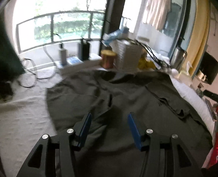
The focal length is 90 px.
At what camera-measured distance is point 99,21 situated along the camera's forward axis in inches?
55.64

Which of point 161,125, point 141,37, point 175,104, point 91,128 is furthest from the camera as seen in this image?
point 141,37

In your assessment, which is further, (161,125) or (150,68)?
(150,68)

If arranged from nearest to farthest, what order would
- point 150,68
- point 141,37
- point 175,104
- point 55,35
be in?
point 175,104, point 141,37, point 150,68, point 55,35

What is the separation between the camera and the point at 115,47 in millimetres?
330

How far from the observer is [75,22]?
124.1 centimetres

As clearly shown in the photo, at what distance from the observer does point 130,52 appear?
303 millimetres

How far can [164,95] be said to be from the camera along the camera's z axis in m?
0.264

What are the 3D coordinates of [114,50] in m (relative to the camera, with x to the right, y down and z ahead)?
(0.020, -0.154, 0.344)

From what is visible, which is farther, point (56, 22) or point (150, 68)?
point (56, 22)

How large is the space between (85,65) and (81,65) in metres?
0.016

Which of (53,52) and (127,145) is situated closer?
(127,145)

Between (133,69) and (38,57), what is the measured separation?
5.574 ft

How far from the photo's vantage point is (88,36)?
61.59 inches

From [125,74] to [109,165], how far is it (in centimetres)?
25.8

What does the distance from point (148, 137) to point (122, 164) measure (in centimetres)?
9.9

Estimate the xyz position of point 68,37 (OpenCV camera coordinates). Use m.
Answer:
(-0.784, -0.992, 1.391)

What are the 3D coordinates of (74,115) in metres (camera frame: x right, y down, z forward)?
(-0.072, 0.055, 0.169)

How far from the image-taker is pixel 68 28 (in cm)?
126.3

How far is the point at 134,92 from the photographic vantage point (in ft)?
0.851

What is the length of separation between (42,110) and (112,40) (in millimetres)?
335

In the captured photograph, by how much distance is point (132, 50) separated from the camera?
29.5 cm

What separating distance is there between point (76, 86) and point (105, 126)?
0.423 feet
